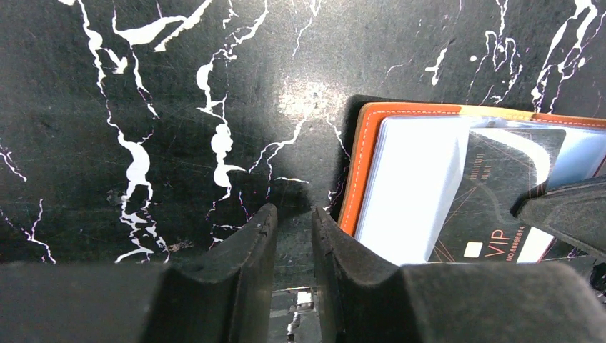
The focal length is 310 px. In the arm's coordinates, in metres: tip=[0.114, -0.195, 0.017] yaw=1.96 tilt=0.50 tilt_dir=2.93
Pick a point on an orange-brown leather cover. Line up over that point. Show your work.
Orange-brown leather cover: at (375, 111)
Going straight down, the gripper lands at: (290, 207)
Error right in the picture: about 0.038 m
Error up in the picture: about 0.047 m
Picture right, in the arm's axes = (cos(yaw), sin(yaw)) = (cos(1.96), sin(1.96)) = (-0.379, 0.925)
Picture up, in the arm's axes = (-sin(yaw), cos(yaw)) = (-0.925, -0.379)
Move = error right * picture right + error up * picture up = 0.038 * (-0.379, 0.925) + 0.047 * (-0.925, -0.379) = (-0.058, 0.017) m
Goal = tip + move = (0.114, -0.195) + (-0.058, 0.017) = (0.056, -0.178) m
Distance to move = sqrt((-0.058)^2 + 0.017^2) = 0.060 m
Lined up before moving (within 0.02 m)? 0.060 >= 0.02, so no
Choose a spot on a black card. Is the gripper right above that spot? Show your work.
Black card: at (512, 153)
Going straight down, the gripper lands at: (290, 207)
Error right in the picture: about 0.110 m
Error up in the picture: about 0.024 m
Picture right, in the arm's axes = (cos(yaw), sin(yaw)) = (cos(1.96), sin(1.96)) = (-0.379, 0.925)
Picture up, in the arm's axes = (-sin(yaw), cos(yaw)) = (-0.925, -0.379)
Move = error right * picture right + error up * picture up = 0.110 * (-0.379, 0.925) + 0.024 * (-0.925, -0.379) = (-0.064, 0.093) m
Goal = tip + move = (0.114, -0.195) + (-0.064, 0.093) = (0.050, -0.102) m
Distance to move = sqrt((-0.064)^2 + 0.093^2) = 0.113 m
Lined up (within 0.02 m)? 0.113 >= 0.02, so no
